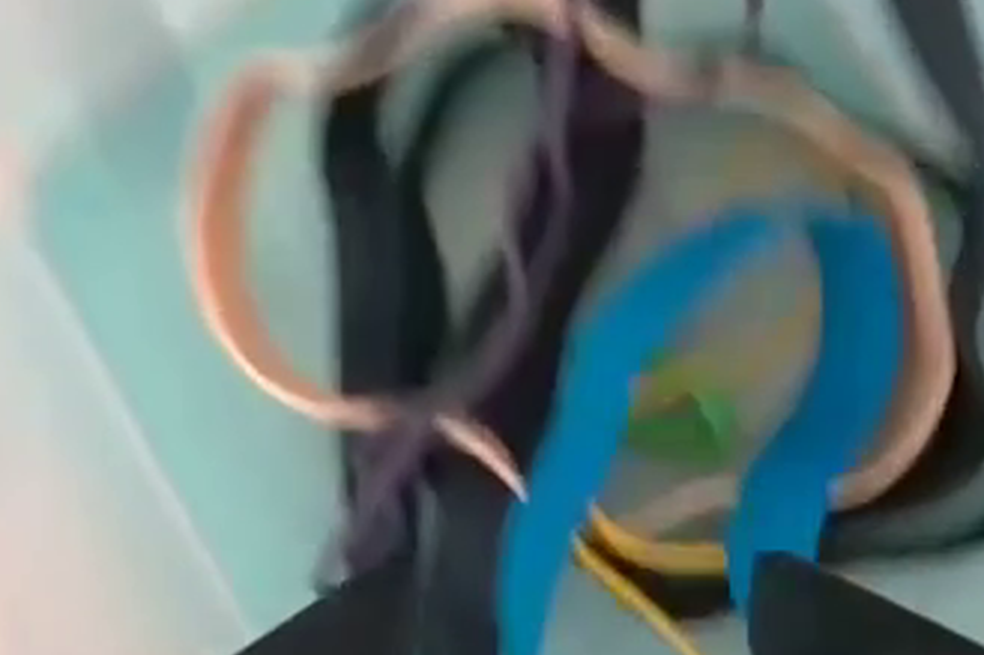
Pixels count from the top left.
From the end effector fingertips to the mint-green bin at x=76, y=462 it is 15.4 cm.
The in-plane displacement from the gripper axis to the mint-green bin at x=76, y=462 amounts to 10.5 cm to the left and 3.0 cm down.
